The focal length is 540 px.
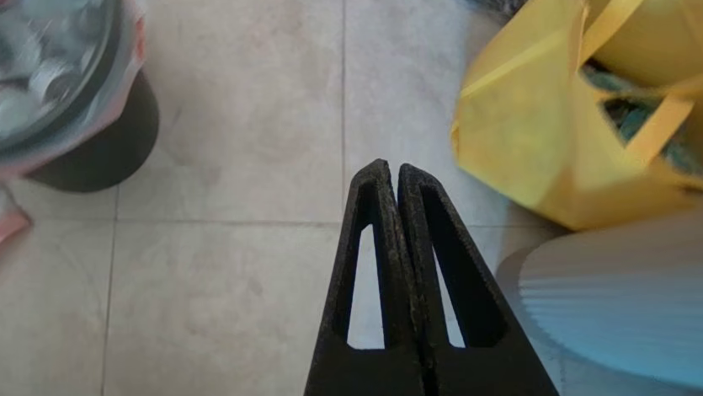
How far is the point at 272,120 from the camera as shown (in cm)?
77.5

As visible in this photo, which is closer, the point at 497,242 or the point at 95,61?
the point at 95,61

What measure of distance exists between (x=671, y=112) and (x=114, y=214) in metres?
0.668

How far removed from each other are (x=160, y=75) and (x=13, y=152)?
0.320 m

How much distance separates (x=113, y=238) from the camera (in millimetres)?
729

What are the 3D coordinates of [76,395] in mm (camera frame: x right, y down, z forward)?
(-348, 249, 679)

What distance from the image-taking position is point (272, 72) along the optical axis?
78.3cm

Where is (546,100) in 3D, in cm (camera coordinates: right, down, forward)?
(22.2, -11.0, 61.7)

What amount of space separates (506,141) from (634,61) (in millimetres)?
174

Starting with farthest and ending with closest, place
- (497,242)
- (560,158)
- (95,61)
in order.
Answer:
1. (497,242)
2. (560,158)
3. (95,61)

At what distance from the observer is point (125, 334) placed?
0.702 meters

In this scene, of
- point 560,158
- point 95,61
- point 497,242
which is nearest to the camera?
point 95,61

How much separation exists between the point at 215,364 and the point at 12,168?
354mm

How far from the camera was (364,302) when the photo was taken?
73.8 cm

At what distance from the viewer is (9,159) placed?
48.1 cm

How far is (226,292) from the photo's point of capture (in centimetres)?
73.2

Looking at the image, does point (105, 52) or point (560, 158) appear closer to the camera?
point (105, 52)

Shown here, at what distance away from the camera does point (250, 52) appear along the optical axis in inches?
30.87

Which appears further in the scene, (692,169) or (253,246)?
(253,246)

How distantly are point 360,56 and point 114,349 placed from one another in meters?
0.524

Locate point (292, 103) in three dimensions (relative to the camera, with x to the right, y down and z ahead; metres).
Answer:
(-0.085, -0.135, 0.781)

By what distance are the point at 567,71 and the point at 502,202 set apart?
264 mm

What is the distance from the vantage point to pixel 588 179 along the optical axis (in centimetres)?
55.8
